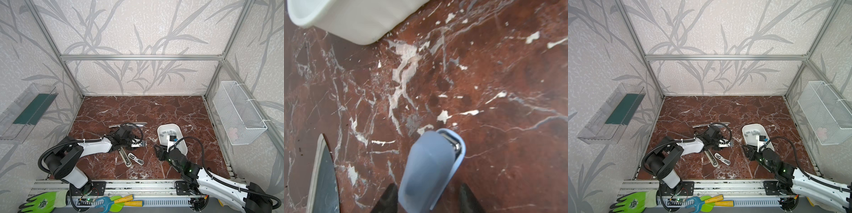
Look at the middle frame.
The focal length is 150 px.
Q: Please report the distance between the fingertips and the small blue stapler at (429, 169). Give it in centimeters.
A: 1.6 centimeters
